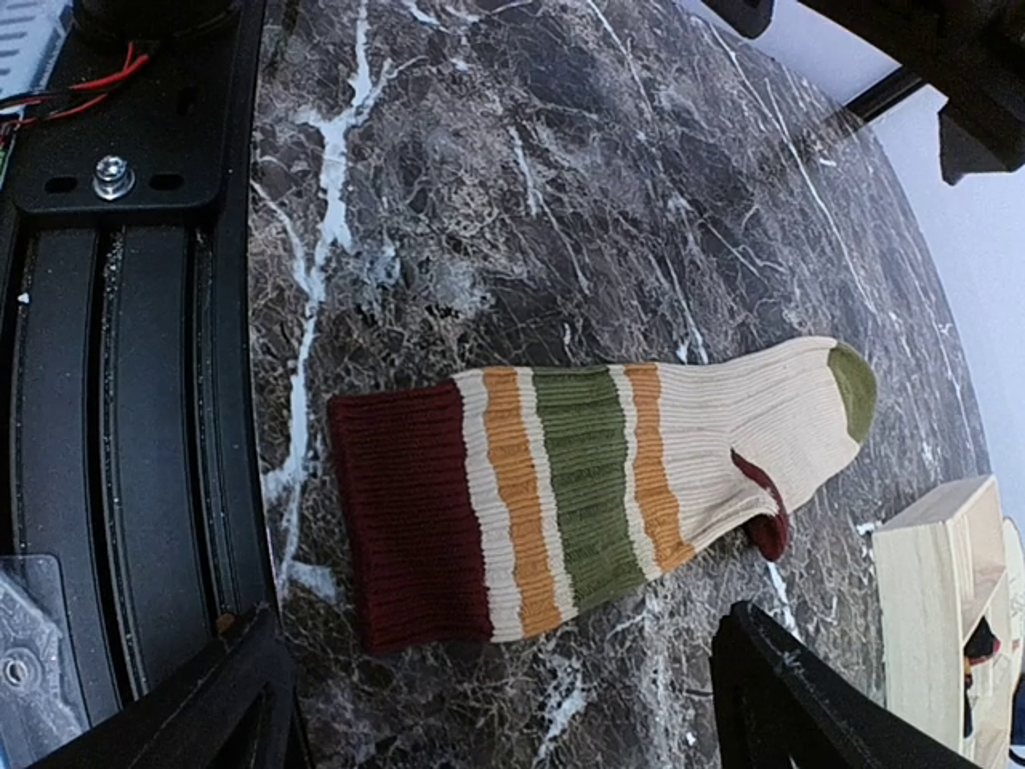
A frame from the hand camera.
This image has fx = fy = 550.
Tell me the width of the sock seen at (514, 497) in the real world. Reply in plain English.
My estimate is 8 centimeters.
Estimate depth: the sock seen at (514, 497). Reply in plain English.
Roughly 17 centimeters from the viewpoint.
